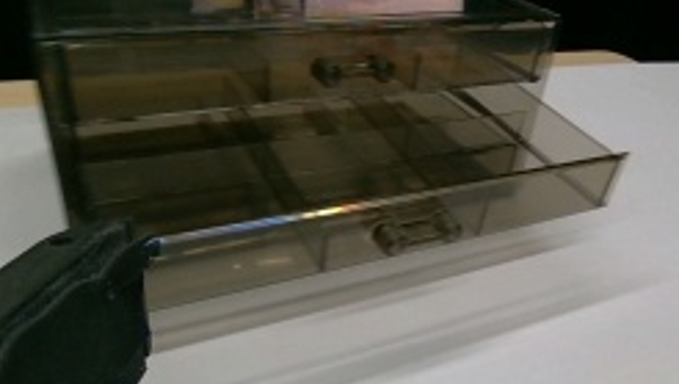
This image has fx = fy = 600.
the drawer box located at 282,56 depth estimate: 0.245 m
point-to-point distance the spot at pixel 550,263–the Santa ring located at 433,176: no Santa ring visible
estimated depth of the spot at pixel 26,313: 0.068 m
